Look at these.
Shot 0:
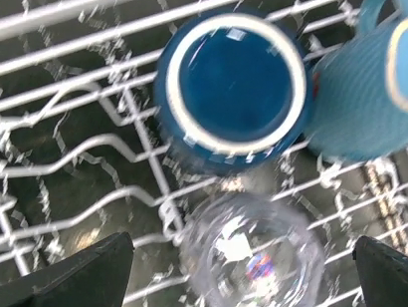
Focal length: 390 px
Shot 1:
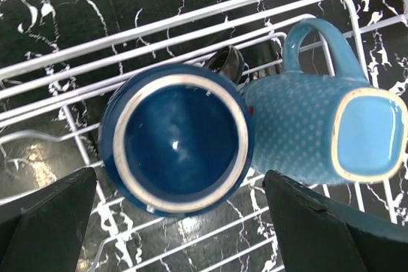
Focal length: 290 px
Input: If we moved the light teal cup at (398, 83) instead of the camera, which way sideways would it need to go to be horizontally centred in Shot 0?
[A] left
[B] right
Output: A
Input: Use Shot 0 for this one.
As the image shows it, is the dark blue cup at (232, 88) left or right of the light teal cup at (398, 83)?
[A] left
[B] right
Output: A
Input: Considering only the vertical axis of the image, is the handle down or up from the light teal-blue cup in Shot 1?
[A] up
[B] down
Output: A
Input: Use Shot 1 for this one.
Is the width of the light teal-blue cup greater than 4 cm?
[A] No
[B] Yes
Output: B
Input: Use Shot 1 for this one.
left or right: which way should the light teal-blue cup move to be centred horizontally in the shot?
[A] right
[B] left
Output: B
